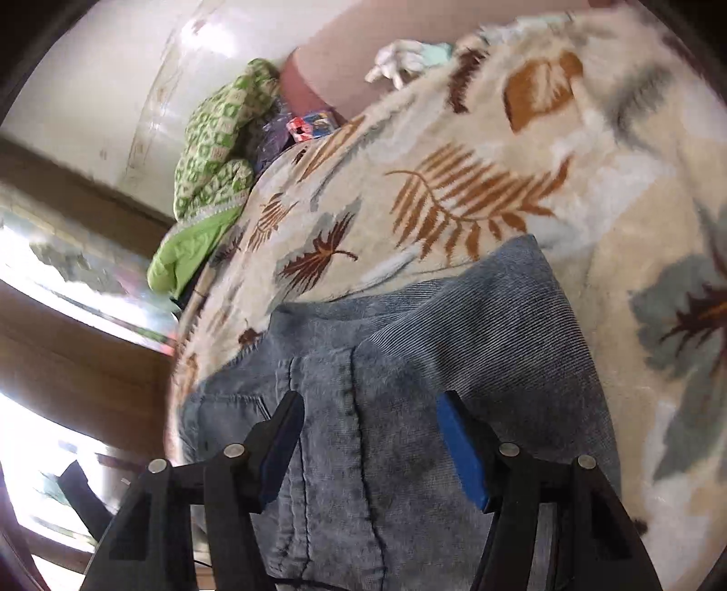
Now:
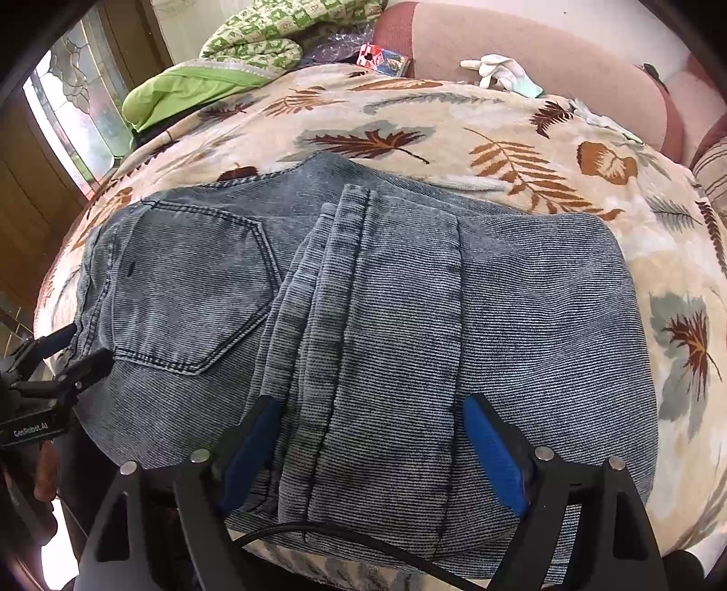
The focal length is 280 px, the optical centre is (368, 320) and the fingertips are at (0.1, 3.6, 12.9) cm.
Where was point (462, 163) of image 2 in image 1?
[385, 235]
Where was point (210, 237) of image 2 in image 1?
[237, 417]
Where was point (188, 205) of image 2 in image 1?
[219, 396]
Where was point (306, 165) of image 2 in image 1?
[270, 329]
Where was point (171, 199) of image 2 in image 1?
[209, 389]
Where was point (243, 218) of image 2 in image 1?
[250, 397]
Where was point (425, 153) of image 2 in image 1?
[355, 244]
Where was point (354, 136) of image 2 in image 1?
[306, 252]
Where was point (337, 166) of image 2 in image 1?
[284, 325]
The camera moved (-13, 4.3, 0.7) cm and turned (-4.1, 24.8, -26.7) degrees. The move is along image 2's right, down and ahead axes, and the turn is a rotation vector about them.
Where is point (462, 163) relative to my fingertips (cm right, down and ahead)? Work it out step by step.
Match in image 1: (385, 235)
Lens distortion: too large to triangulate
Estimated depth ≈ 21.1 cm
Right of the camera ≈ 8.4 cm
Down from the camera ≈ -14.0 cm
Offset = (right, down, depth) - fingertips = (8.4, -14.0, 21.1) - (0.1, 3.6, 12.9) = (8.3, -17.6, 8.2) cm
Would closing now pinch that exact spot? no
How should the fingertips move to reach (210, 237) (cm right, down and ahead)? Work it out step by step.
Match in image 1: (237, 417)
Lens distortion: too large to triangulate
Estimated depth ≈ 14.6 cm
Right of the camera ≈ -9.7 cm
Down from the camera ≈ -5.1 cm
Offset = (right, down, depth) - fingertips = (-9.7, -5.1, 14.6) - (0.1, 3.6, 12.9) = (-9.8, -8.7, 1.7) cm
Would closing now pinch that exact spot? no
